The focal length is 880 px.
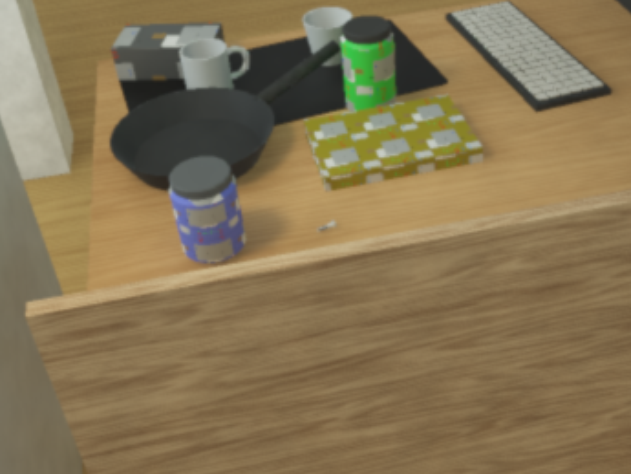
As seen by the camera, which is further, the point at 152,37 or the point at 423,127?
the point at 152,37

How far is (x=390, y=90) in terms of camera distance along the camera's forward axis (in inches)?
52.56

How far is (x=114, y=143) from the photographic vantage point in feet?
4.221

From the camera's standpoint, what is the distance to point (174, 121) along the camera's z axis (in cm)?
138.3

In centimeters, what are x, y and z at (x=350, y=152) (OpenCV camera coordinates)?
(4.9, -11.9, 124.6)

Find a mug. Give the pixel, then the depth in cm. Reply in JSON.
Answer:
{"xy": [211, 68], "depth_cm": 139.6}

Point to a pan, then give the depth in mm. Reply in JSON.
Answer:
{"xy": [203, 127], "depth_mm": 1370}

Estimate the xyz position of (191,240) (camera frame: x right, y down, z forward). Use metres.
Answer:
(-0.153, 0.004, 1.100)

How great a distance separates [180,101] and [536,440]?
731 millimetres

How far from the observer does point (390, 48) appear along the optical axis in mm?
1295

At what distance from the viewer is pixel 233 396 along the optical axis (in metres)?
0.954

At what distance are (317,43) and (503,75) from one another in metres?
0.316

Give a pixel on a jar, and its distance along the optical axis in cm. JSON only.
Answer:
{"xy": [368, 63], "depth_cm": 129.0}

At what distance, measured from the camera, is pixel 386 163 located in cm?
121.7

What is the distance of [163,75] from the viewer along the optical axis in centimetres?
150.5

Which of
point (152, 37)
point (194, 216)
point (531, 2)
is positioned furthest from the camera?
point (531, 2)

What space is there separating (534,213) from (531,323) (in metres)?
0.147

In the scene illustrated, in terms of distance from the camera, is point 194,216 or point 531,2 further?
point 531,2

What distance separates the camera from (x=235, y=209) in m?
1.093

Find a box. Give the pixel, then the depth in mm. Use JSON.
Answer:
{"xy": [158, 48], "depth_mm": 1473}

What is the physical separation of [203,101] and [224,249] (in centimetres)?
36.4
